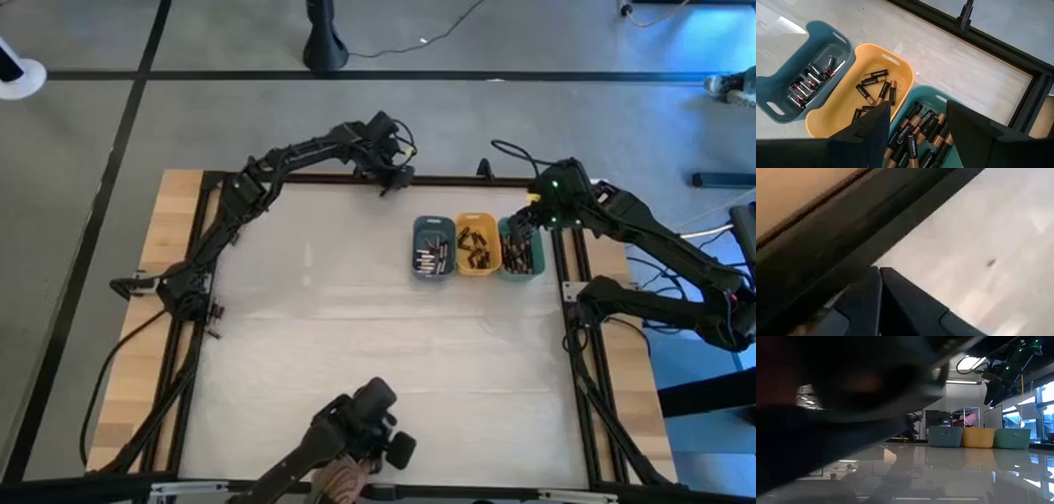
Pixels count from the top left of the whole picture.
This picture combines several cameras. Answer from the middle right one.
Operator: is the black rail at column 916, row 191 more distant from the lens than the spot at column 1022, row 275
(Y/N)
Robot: N
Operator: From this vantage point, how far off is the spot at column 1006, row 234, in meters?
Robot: About 0.169 m from the camera.
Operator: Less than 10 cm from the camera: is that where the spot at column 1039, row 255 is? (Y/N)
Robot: N
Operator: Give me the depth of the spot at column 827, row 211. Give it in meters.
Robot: Roughly 0.086 m.
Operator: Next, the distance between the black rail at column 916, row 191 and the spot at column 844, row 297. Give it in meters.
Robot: About 0.041 m, straight-line.
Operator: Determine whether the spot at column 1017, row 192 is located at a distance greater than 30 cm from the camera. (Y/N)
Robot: N
